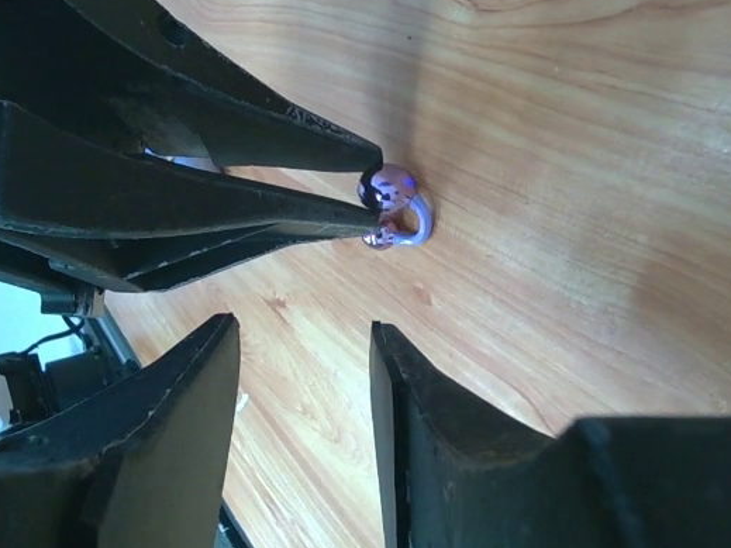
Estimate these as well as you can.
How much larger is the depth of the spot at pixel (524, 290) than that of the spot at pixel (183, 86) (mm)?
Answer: It's 28 mm farther away.
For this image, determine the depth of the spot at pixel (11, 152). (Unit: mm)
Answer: It's 102 mm away.
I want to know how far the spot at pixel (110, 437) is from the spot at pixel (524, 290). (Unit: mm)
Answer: It's about 124 mm.
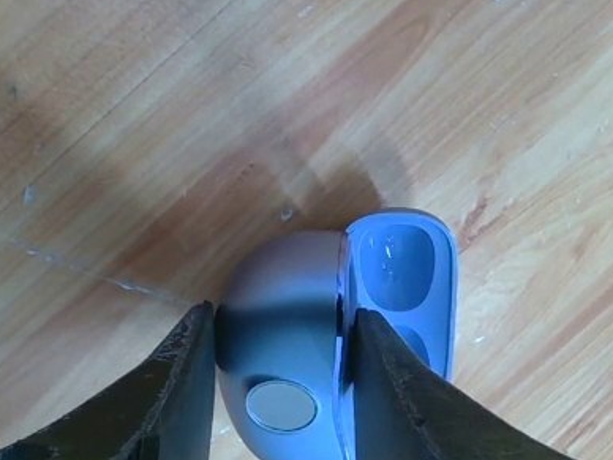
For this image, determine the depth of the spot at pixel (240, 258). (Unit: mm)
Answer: It's 156 mm away.
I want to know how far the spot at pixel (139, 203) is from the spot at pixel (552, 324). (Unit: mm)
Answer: It's about 157 mm.
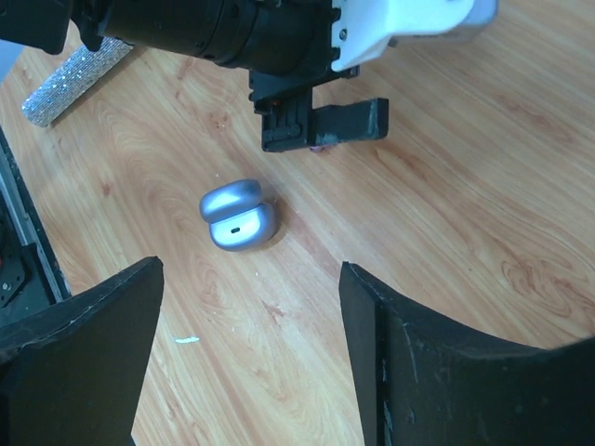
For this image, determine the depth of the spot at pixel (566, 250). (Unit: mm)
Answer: It's 262 mm away.
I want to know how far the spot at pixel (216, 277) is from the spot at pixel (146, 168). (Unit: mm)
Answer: It's about 158 mm.
